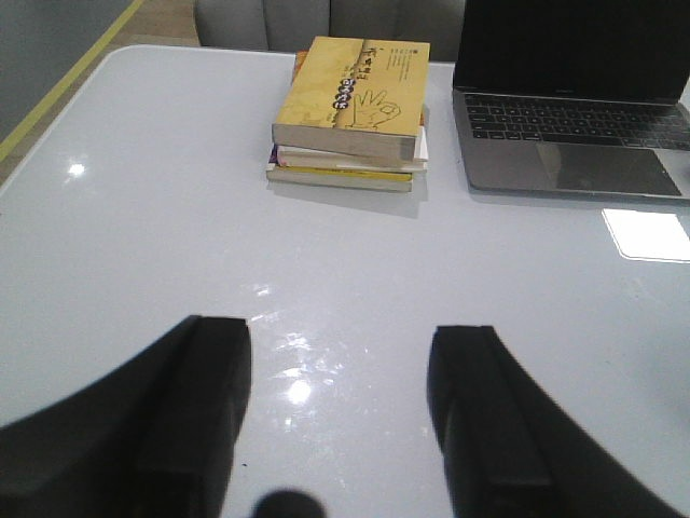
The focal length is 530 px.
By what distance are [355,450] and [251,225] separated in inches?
9.38

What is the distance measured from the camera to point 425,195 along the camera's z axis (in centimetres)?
55.3

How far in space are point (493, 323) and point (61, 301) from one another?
353 millimetres

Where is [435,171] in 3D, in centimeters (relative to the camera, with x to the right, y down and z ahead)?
(9.9, -7.1, 58.5)

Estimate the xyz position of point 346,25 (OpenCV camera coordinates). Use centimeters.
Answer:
(0.2, -39.8, 100.8)

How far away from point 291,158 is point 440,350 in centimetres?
45.8

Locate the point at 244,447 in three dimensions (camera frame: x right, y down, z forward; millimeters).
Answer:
(-68, 141, 354)

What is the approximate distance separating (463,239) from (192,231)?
10.11 inches

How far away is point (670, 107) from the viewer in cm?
68.9

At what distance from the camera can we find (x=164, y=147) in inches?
23.35

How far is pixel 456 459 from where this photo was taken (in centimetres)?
8.7

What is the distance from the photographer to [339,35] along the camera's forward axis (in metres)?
1.02

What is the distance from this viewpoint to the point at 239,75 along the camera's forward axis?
28.35 inches

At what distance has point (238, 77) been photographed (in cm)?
71.5

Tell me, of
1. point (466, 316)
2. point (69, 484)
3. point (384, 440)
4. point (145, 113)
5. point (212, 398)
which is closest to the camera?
point (69, 484)

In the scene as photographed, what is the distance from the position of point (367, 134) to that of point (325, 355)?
0.22 m

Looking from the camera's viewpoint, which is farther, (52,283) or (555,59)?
(555,59)

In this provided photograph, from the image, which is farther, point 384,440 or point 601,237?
point 601,237

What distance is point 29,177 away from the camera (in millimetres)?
543

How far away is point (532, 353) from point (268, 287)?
220 mm

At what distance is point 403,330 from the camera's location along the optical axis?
427 millimetres

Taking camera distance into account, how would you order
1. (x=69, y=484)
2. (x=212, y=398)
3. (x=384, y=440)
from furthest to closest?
(x=384, y=440), (x=212, y=398), (x=69, y=484)

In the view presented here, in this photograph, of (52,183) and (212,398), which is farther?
(52,183)
